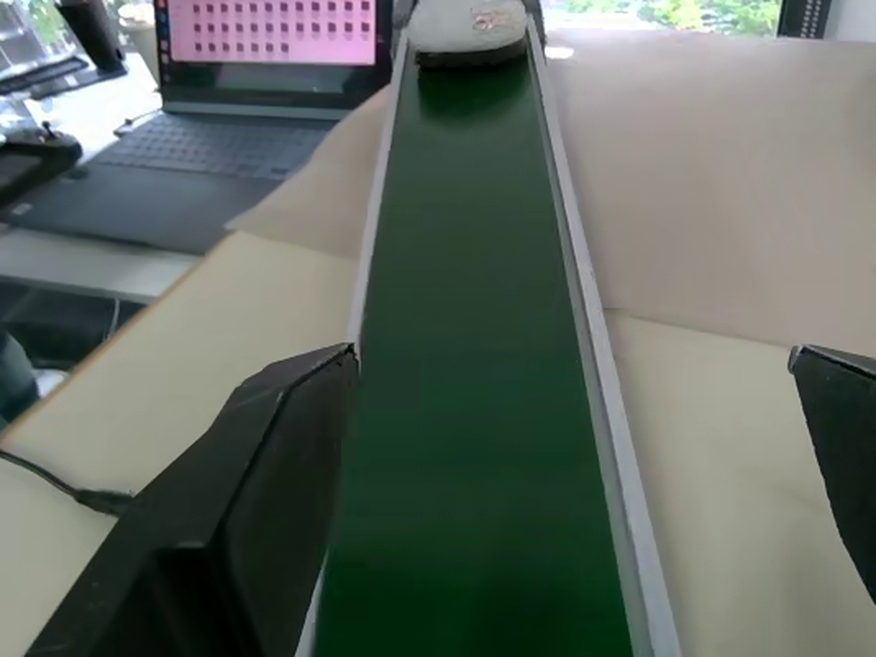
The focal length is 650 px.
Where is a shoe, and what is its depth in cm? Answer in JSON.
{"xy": [471, 2], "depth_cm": 40.4}
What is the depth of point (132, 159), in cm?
68.6
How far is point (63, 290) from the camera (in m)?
0.56
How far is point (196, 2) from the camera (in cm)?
72.3
